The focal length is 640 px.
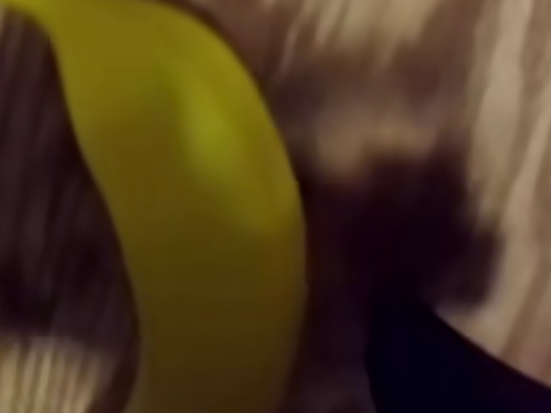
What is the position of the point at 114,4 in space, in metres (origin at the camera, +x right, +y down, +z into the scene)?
(-0.026, -0.034, 0.099)

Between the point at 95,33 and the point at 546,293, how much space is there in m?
0.118

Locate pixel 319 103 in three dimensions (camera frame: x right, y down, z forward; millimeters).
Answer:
(9, -20, 124)

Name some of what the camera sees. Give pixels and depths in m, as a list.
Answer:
- board [545,65]: 0.122 m
- banana [187,212]: 0.100 m

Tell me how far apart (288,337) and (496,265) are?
0.057m

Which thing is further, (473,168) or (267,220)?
(473,168)

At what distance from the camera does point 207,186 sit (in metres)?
0.099

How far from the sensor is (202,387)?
0.114 meters

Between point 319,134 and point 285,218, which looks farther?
point 319,134

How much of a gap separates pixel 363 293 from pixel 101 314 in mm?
61

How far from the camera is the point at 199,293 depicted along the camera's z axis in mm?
106

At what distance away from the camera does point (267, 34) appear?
0.387 ft

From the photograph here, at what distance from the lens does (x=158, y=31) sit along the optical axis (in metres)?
0.098

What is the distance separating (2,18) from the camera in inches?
4.33

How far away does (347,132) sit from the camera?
5.00 inches

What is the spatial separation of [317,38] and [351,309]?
0.062m

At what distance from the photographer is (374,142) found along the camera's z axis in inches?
5.04

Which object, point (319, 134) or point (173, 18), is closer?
point (173, 18)
